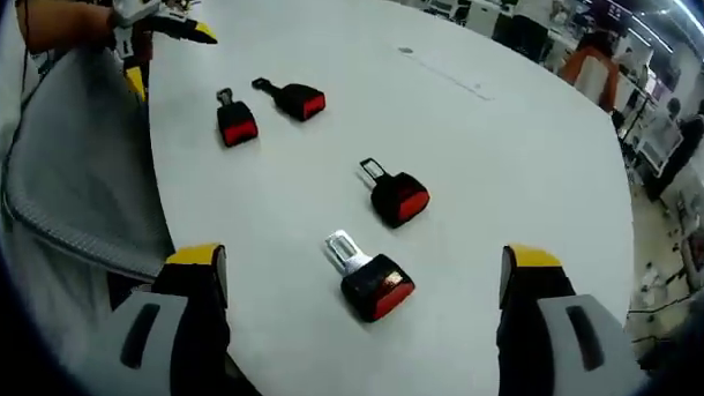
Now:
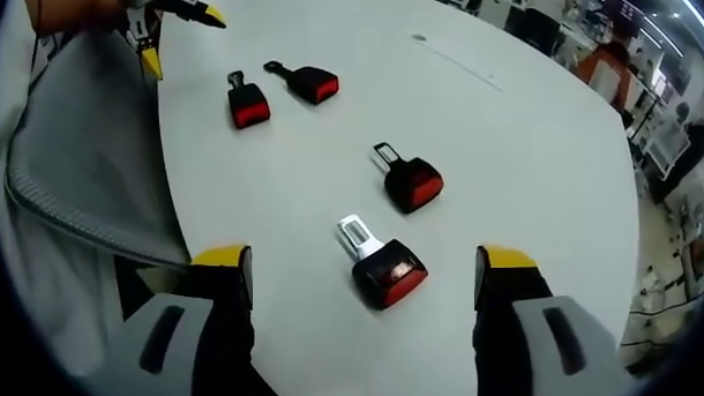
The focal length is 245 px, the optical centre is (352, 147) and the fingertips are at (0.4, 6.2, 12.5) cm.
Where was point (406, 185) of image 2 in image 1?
[393, 199]
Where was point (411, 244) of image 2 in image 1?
[398, 258]
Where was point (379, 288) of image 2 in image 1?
[368, 302]
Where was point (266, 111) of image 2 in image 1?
[253, 129]
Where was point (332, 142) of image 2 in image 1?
[319, 158]
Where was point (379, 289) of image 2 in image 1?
[367, 302]
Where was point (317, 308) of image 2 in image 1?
[307, 325]
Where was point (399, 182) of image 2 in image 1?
[386, 197]
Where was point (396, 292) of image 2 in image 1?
[384, 305]
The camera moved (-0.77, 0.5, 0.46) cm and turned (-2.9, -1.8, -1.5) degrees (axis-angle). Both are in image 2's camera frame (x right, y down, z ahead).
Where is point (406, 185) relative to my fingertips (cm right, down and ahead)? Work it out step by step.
Match in image 1: (393, 199)
Lens distortion: small
With the camera's turn undone = (393, 199) rotated by (2.9, 1.8, 1.5) degrees = (399, 188)
Shift in x = 399 - 406 = -7 px, too small to triangulate
Depth by eye: about 24.6 cm
Right of the camera: about 5.6 cm
Down from the camera: about 3.9 cm
Offset = (right, down, depth) - fingertips = (5.6, 3.9, 24.6) - (0.4, 6.2, 12.5) = (5.2, -2.3, 12.1) cm
Is that point where the fingertips would close? no
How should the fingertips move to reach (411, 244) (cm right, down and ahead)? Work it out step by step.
Match in image 1: (398, 258)
Lens distortion: small
With the camera's turn undone = (398, 258) rotated by (2.9, 1.8, 1.5) degrees = (402, 245)
Shift in x = 402 - 411 = -9 px, too small to triangulate
Depth by eye: about 23.1 cm
Right of the camera: about 6.0 cm
Down from the camera: about 9.8 cm
Offset = (right, down, depth) - fingertips = (6.0, 9.8, 23.1) - (0.4, 6.2, 12.5) = (5.6, 3.6, 10.6) cm
Is that point where the fingertips would close? no
